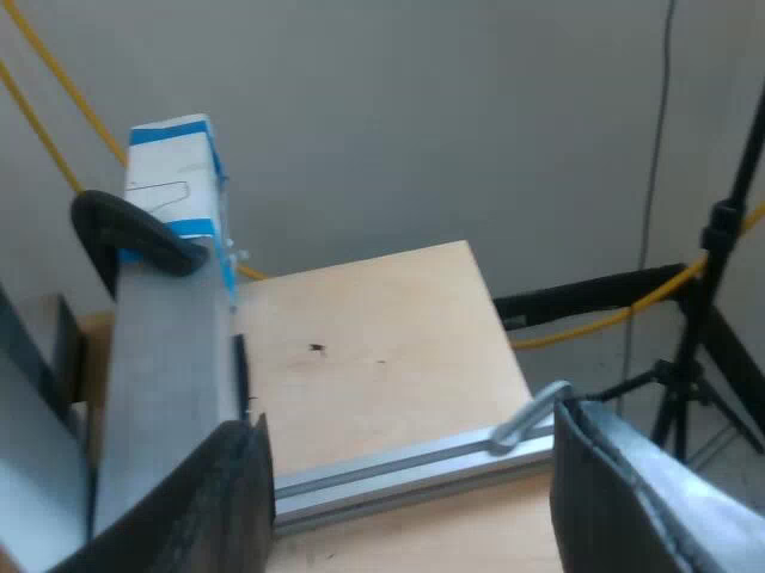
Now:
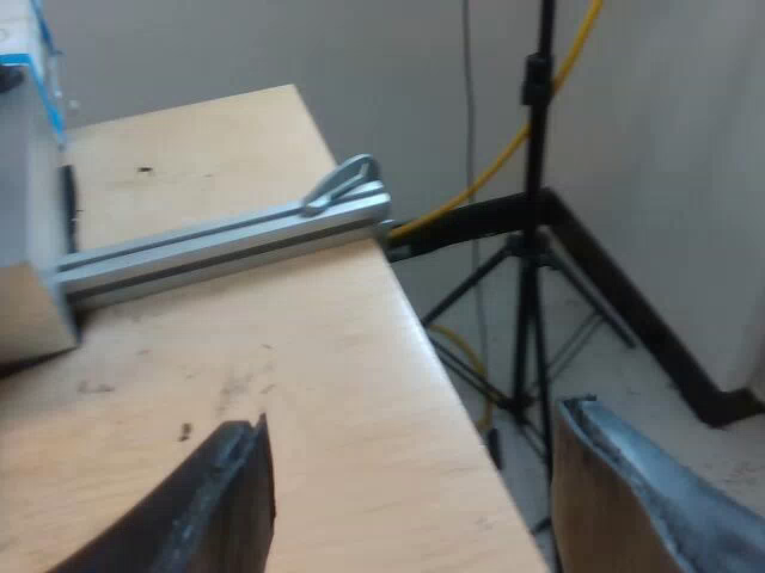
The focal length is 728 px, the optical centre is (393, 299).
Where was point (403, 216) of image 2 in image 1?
[527, 291]
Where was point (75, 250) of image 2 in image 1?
hidden
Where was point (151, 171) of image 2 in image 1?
[322, 350]
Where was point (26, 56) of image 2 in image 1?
[209, 222]
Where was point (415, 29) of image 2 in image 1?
[564, 116]
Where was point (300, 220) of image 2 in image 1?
[491, 458]
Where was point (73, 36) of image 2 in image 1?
[225, 123]
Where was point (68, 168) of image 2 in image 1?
[241, 339]
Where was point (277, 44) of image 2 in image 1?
[422, 131]
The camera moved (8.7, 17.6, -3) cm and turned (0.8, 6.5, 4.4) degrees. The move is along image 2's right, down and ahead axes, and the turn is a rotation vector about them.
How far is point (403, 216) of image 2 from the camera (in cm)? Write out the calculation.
Same point in image 1: (527, 291)
Lens distortion: small
With the camera's turn undone = (527, 291) rotated by (-0.8, -6.5, -4.4) degrees = (442, 294)
Parallax in y = 294 - 216 = 78 px
Pixels from centre = 294 - 299 = -5 px
Depth = (focal length × move down - pixels from centre × move ahead) / parallax = (728 × 17.6 - (-5) × (-3)) / 78 = (12812.8 - 15) / 78 = 12797.8 / 78 = 164.1 cm
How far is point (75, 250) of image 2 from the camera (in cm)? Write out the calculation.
Same point in image 1: hidden, so can't triangulate
Estimated depth ≈ 57.7 cm
